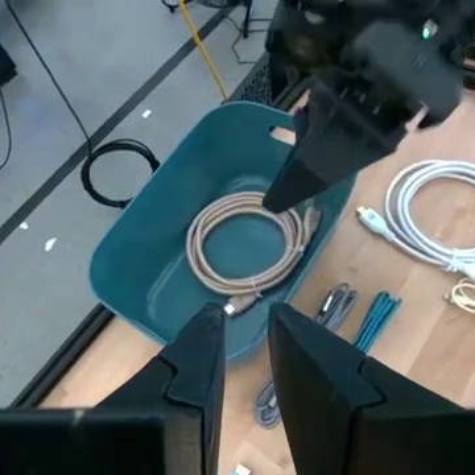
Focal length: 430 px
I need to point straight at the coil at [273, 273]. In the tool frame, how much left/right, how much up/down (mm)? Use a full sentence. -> In the gripper frame, pointing the fingers straight at the coil at [273, 273] calls for a shift of 68 millimetres to the right and 142 millimetres down.
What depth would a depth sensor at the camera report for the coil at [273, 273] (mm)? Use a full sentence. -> The distance between the lens and the coil at [273, 273] is 480 millimetres.
